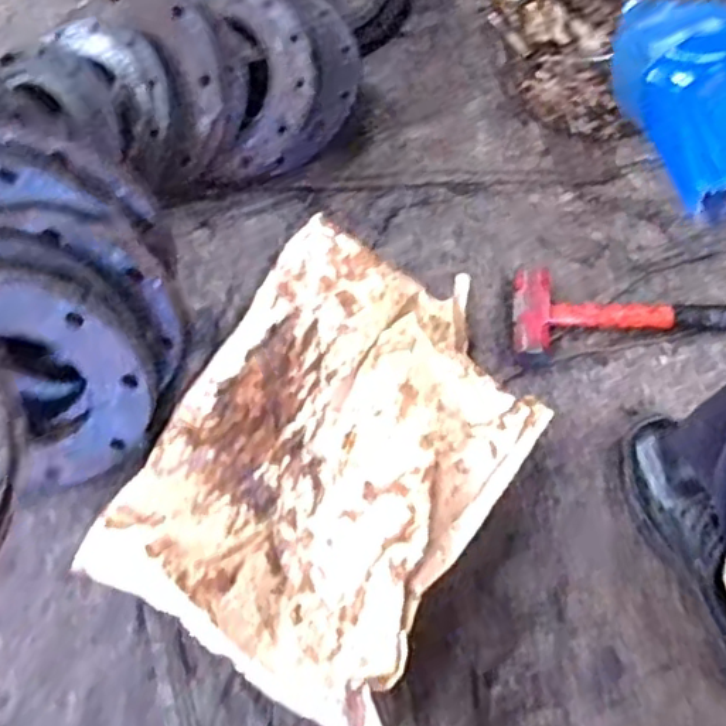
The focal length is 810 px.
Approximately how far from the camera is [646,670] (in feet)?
2.498

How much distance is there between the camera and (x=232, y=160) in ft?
3.061

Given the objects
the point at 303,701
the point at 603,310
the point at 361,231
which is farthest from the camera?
the point at 361,231

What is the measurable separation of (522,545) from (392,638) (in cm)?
15.4

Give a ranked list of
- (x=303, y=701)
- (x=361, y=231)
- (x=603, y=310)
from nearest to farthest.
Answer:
(x=303, y=701), (x=603, y=310), (x=361, y=231)

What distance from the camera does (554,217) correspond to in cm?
90.1

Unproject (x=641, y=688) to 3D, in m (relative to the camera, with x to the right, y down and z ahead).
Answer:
(0.254, 0.289, 0.758)

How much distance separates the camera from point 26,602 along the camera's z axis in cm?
83.8

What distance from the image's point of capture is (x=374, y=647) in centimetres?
73.8

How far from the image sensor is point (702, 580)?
0.727 meters

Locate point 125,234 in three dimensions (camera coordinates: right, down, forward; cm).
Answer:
(-21.6, -12.3, 78.1)

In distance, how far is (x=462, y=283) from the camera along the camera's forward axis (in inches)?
33.50

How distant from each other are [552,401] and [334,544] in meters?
0.256

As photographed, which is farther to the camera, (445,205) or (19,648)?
(445,205)

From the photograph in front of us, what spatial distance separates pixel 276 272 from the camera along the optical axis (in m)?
0.874

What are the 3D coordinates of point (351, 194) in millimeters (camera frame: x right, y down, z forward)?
(-12, -196, 933)

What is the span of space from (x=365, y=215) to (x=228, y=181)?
0.162m

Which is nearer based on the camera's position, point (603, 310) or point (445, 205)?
point (603, 310)

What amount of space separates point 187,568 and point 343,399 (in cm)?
20.1

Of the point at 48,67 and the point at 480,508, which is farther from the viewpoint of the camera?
the point at 48,67

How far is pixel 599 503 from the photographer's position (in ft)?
2.659

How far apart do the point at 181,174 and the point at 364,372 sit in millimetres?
293

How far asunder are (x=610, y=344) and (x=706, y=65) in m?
0.436
